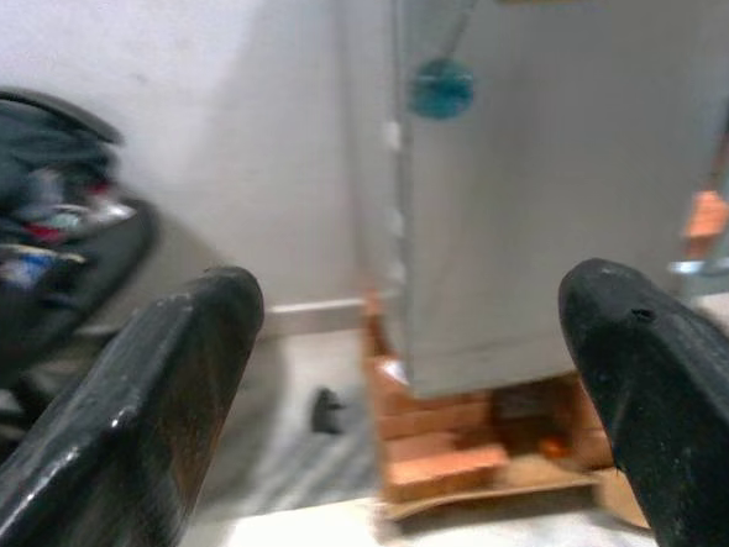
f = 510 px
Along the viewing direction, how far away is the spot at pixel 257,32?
about 93.5 cm

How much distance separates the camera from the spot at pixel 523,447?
about 96.7 cm

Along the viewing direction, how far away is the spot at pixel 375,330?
about 106.2 cm

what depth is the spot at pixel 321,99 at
about 101.1 cm

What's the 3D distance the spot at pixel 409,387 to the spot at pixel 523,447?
about 31.7 cm

